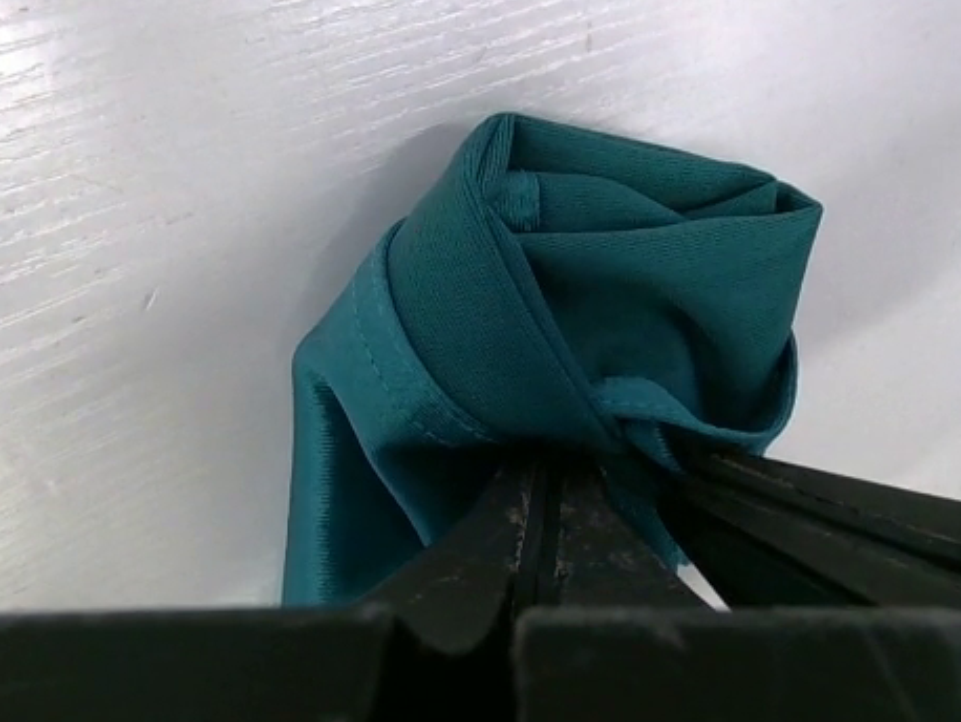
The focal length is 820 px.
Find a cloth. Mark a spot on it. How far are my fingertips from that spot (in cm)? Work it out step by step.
Where the fingertips would meet: at (554, 460), depth ≈ 14.9 cm
Cloth: at (588, 290), depth ≈ 12.9 cm
Ahead = object depth - fingertip depth = 12.9 - 14.9 = -2.0 cm
Right of the fingertips ≈ 0.6 cm
Down from the fingertips ≈ -2.9 cm
Straight-line distance = √(ahead² + right² + down²) = √((-2.0)² + 0.6² + (-2.9)²) = 3.6 cm
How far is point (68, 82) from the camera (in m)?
0.12
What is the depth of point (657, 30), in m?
0.15
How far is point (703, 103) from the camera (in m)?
0.16
